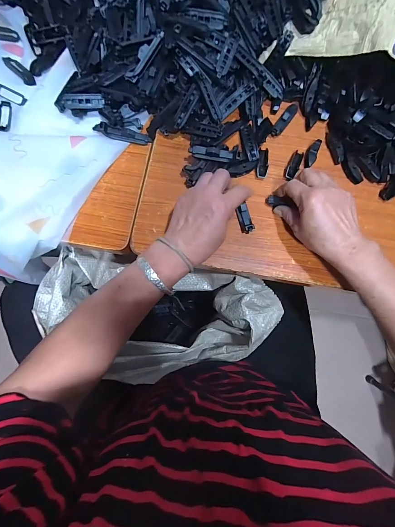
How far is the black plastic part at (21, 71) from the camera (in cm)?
40.5
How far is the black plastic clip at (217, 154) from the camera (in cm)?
38.0
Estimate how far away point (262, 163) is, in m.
0.40
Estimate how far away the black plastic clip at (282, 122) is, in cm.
41.8
